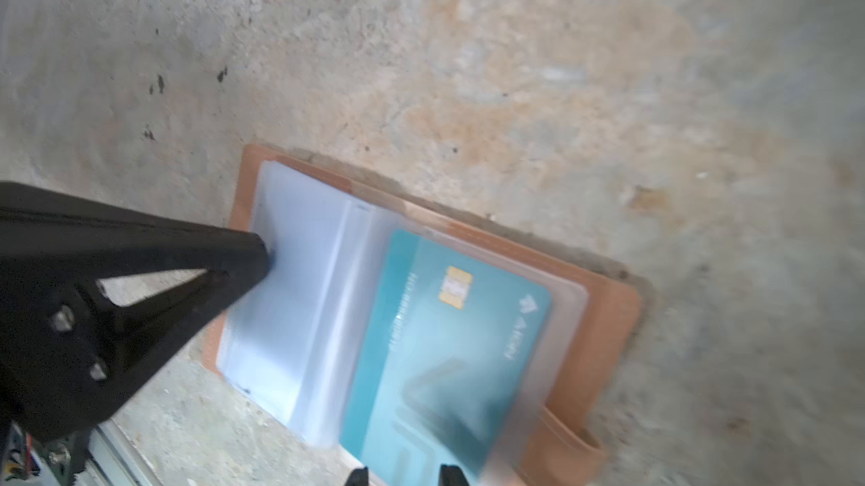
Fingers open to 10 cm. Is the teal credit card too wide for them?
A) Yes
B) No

B

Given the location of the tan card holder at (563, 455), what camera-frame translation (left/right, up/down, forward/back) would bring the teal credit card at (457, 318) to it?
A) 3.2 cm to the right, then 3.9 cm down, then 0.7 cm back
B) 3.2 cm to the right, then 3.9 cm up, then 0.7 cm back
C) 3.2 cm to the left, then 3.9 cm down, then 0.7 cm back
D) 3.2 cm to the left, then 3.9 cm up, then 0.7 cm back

A

